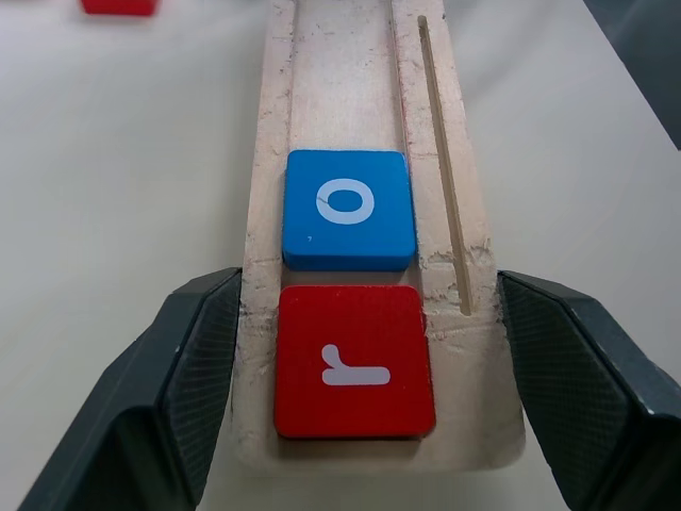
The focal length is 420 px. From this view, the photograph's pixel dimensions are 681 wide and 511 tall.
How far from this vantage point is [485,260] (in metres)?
0.10

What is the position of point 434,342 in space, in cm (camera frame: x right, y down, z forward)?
(2.1, 1.9, 9.4)

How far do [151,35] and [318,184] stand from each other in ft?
0.41

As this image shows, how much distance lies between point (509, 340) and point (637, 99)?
0.470 ft

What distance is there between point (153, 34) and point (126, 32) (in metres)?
0.01

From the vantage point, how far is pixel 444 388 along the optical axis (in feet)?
0.30

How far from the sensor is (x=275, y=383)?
8.7 centimetres

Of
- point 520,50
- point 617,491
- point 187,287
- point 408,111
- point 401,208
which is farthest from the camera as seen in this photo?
point 520,50

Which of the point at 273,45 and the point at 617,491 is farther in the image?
the point at 273,45

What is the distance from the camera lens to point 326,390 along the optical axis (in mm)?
83

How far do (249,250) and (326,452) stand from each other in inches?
1.96

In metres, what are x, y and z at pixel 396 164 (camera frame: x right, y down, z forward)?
(0.015, -0.025, 0.111)

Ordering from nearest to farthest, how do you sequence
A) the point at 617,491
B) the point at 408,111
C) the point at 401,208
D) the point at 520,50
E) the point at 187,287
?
the point at 617,491, the point at 187,287, the point at 401,208, the point at 408,111, the point at 520,50

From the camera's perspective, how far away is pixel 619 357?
6.4 centimetres

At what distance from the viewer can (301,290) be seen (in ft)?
0.30

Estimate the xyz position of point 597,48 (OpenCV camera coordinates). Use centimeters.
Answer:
(11.8, -9.6, 18.9)

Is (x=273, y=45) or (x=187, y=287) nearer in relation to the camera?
(x=187, y=287)

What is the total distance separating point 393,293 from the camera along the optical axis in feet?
0.31

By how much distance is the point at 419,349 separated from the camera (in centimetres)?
8.9

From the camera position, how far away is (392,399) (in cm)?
8.5

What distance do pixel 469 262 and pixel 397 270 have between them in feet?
0.06

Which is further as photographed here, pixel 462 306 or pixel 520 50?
pixel 520 50
